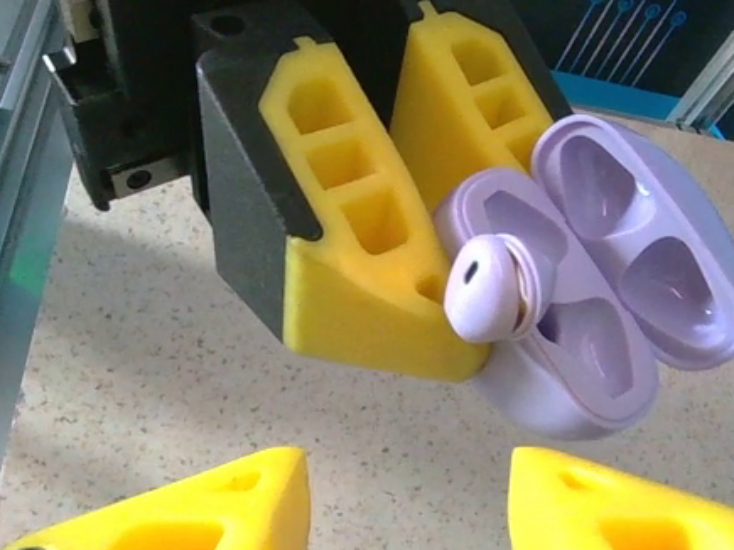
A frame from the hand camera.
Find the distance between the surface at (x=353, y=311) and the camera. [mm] Roughly 111 mm.
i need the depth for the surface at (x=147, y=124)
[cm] Roughly 14.0 cm.
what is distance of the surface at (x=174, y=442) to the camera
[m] Roughly 0.350 m.
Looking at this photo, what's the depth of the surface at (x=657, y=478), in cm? Roughly 42.6 cm.
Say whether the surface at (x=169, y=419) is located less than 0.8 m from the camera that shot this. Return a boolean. True
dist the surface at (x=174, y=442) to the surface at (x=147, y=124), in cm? Roughly 24.6 cm.
